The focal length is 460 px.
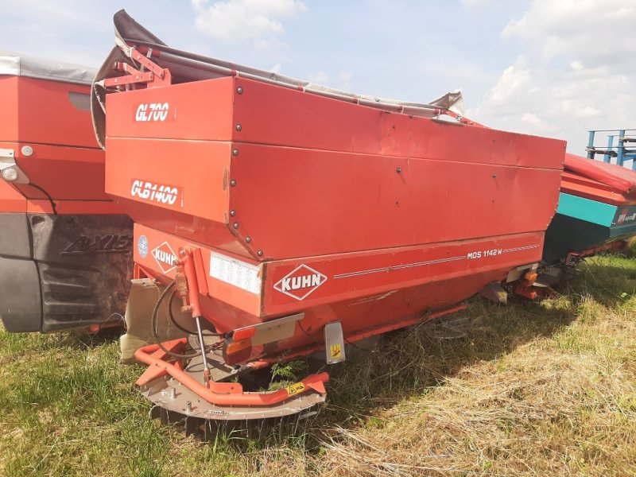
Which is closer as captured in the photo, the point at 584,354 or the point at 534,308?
the point at 584,354

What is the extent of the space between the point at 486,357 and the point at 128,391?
3020 millimetres

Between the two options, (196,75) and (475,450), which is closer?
(475,450)

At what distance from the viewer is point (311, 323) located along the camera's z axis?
9.77 ft

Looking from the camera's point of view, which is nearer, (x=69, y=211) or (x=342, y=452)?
(x=342, y=452)

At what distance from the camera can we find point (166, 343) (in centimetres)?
321

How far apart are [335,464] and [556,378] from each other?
6.40 feet

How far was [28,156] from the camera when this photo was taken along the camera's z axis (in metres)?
3.51

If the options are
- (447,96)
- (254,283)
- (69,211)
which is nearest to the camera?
(254,283)

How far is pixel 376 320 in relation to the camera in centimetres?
359

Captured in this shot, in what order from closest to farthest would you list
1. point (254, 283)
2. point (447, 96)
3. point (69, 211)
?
point (254, 283), point (69, 211), point (447, 96)

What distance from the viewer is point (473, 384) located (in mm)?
3600

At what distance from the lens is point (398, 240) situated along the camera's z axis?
10.2ft

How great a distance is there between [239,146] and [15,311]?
8.93ft

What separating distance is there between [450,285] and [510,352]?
3.40 ft

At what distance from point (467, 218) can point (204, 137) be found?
218 centimetres

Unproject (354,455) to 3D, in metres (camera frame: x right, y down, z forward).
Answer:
(0.21, 1.26, 2.68)

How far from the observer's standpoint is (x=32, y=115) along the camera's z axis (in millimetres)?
3506

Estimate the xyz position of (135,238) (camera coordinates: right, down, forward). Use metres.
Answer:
(-1.40, 0.00, 3.56)

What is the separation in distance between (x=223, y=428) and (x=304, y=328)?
761mm

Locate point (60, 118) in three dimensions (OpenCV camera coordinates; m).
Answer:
(-2.02, -0.94, 3.62)

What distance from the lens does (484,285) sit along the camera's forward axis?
4.48m

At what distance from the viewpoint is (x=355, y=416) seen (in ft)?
10.4
